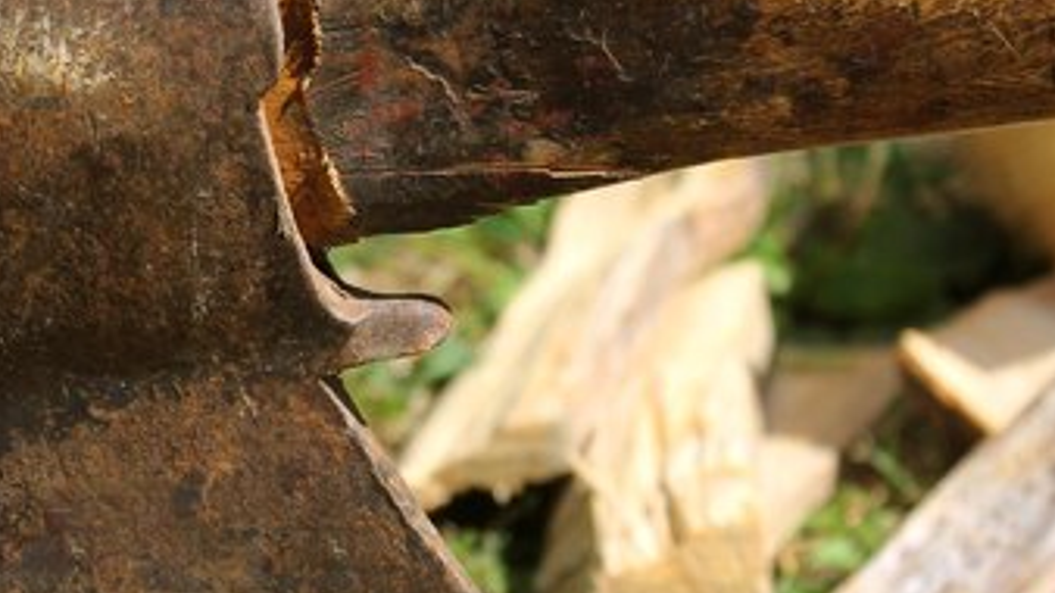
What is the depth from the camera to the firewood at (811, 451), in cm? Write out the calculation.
Edge pixels: (892, 350), (767, 539)
Real span parallel to the image plane ≈ 36.0 cm
Span in pixels = √((892 - 767)² + (539 - 350)²) = 227 px
Focal length ≈ 2560 px
Depth = focal length × real span / span in pixels = 2560 × 36.0 / 227 = 406.0 cm
